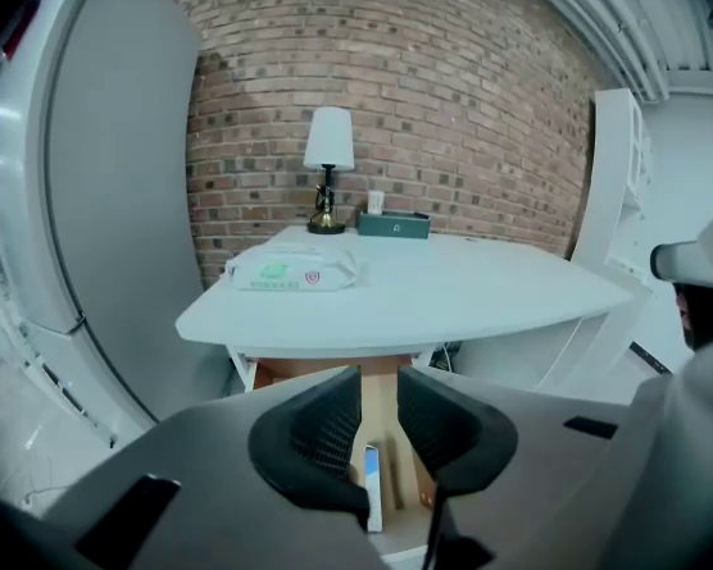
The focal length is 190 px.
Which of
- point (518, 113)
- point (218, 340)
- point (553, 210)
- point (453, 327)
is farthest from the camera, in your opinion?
point (553, 210)

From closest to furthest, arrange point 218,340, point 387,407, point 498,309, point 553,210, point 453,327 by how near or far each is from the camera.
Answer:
point 218,340 < point 453,327 < point 498,309 < point 387,407 < point 553,210

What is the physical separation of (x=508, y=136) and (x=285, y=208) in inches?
42.79

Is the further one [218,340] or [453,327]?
[453,327]

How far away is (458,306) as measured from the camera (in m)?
0.270

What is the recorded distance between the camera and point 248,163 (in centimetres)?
61.1

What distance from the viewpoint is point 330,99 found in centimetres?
53.1

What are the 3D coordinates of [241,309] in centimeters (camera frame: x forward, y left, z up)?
(23.8, 15.0, -3.3)

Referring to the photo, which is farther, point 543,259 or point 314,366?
point 543,259

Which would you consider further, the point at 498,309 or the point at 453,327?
the point at 498,309

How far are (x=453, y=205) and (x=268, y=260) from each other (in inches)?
31.95

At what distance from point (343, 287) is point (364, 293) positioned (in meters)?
0.034

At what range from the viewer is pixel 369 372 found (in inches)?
16.80

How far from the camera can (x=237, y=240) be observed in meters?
0.742

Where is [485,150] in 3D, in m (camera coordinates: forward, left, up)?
(0.647, -0.574, 0.613)

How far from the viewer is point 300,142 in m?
0.600

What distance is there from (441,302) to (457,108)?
2.838 feet

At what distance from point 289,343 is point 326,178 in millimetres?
566

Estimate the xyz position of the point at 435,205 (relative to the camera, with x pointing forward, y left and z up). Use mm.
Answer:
(756, -338, 346)

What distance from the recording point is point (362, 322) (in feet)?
0.762

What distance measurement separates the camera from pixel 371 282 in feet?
1.071

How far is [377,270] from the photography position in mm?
372

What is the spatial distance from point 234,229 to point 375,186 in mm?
599
